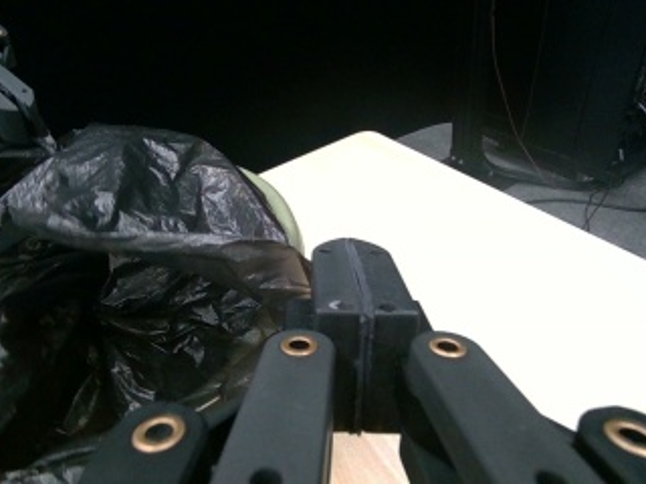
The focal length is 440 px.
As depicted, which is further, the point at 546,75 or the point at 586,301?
the point at 546,75

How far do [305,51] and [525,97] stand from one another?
0.78 metres

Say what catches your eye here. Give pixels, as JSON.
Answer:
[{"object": "bag", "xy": [126, 212]}]

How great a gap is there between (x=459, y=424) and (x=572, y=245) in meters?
0.45

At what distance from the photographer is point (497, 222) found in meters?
0.48

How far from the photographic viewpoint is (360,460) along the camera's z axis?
0.30 meters

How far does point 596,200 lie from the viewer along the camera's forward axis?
5.196 feet

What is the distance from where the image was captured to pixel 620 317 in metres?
0.37

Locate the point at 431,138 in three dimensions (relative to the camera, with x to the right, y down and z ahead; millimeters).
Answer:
(448, -433, 1851)

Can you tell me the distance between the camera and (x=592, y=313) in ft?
1.24

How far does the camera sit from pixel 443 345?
0.07 m

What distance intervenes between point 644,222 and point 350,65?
108.7 cm

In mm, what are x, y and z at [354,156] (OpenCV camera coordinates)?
(45, -124, 639)

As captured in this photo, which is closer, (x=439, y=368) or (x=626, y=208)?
(x=439, y=368)

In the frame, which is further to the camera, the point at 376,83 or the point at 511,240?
the point at 376,83

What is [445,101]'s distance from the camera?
1.65 meters

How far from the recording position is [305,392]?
61 mm

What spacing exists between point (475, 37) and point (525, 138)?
415mm
